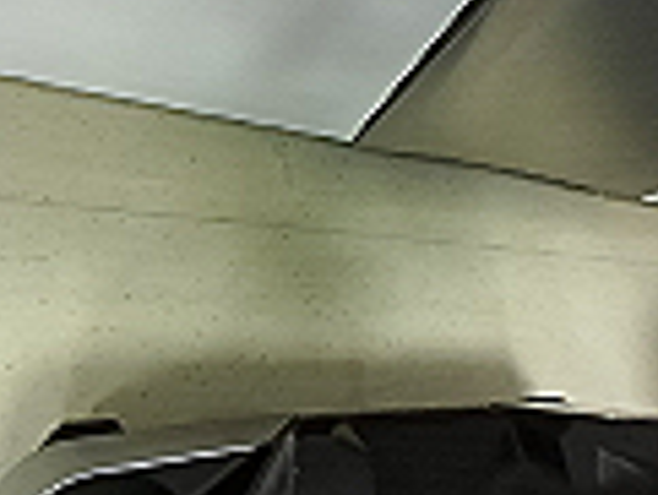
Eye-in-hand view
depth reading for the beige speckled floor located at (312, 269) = 27.9 inches.
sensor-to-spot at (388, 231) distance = 30.7 inches.
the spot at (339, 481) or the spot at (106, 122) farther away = The spot at (106, 122).
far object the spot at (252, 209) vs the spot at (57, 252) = The spot at (252, 209).
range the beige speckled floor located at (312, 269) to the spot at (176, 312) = 7.6 inches.
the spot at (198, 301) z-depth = 25.0 inches.
